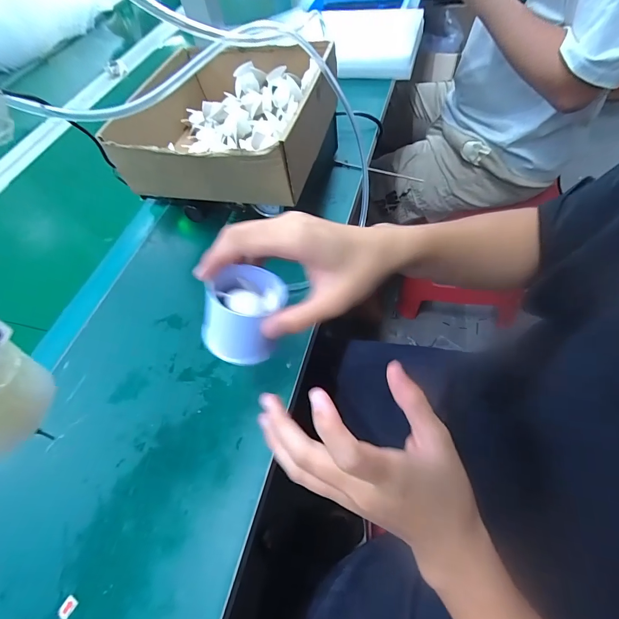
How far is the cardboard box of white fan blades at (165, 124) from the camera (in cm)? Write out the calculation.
Endpoints: (98, 130), (329, 129)
Physical size ≈ 25.4 cm
Size in the image = √((329 - 98)² + (130 - 129)²) = 231 px
Focal length ≈ 350 px
Depth = focal length × physical size / size in the image = 350 × 25.4 / 231 = 38.5 cm
